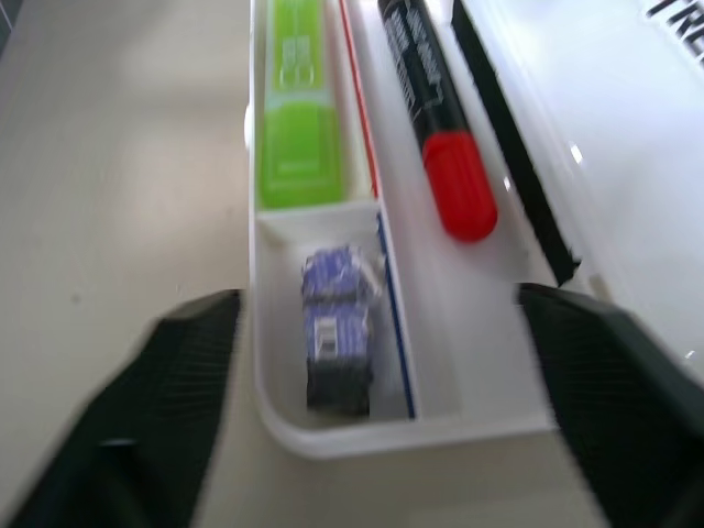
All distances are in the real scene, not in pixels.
For the log: distance between pixel (570, 240) and pixel (319, 66)? Answer: 9.7 centimetres
Where along the depth axis is pixel (408, 304), counting from the camera? Answer: 12.6 centimetres
In this picture, how far from the camera is pixel (319, 66)? Answer: 14.5 centimetres
I want to know how far pixel (158, 33) is from the camera. Answer: 19.5 centimetres
Can you tell how far pixel (570, 240) is from the camera? Answer: 12.1 centimetres
Work out how far pixel (532, 222) is from the camera's viewpoint. Answer: 13.2 centimetres
